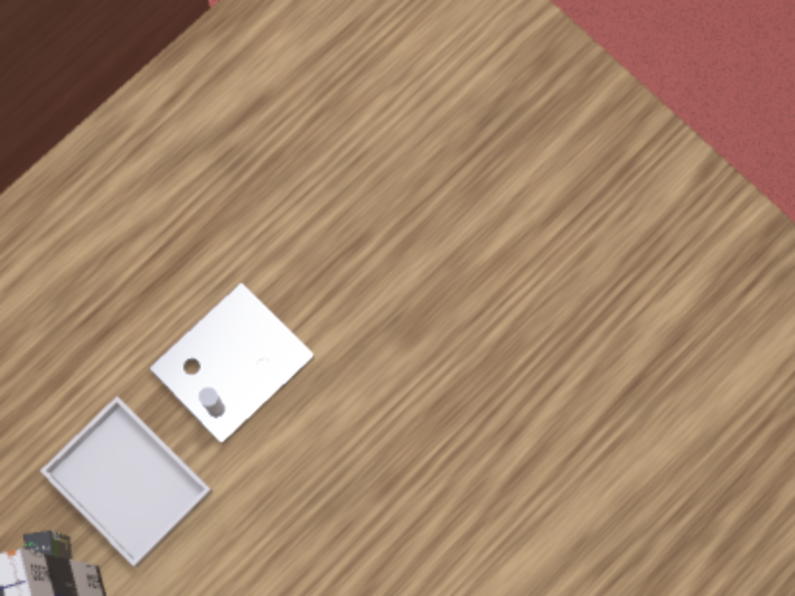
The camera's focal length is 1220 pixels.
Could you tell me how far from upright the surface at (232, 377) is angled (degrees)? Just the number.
90
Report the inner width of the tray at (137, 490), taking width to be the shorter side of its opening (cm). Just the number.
6
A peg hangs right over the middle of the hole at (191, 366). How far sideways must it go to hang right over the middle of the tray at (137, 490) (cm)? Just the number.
8
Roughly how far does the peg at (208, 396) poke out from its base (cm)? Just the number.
4
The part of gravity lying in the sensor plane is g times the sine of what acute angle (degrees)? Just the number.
15
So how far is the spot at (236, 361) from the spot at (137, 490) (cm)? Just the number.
11
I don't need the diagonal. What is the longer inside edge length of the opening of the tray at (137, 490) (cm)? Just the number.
8
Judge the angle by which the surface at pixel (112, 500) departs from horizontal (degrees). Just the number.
0
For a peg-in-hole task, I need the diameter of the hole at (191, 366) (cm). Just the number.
1
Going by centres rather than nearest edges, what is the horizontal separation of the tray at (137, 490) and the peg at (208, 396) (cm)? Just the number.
7
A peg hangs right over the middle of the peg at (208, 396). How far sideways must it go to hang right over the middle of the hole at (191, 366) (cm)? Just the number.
3
